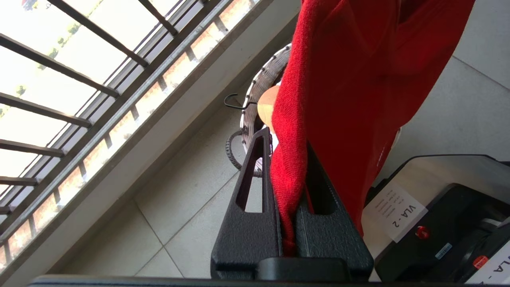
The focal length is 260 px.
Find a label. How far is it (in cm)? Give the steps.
Pixel: (393, 209)
Endpoints: (380, 226), (409, 195)
Size in the image = √((409 − 380)² + (226 − 195)²) = 42 px
Physical size ≈ 9.8 cm
Depth = focal length × physical size / size in the image = 260 × 9.8 / 42 = 60.7 cm
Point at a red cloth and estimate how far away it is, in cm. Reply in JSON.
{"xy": [332, 110], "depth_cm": 12.4}
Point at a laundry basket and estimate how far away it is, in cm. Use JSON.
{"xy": [268, 77], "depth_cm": 66.4}
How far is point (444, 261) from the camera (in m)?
0.52
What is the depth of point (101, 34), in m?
0.62
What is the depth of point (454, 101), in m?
0.81
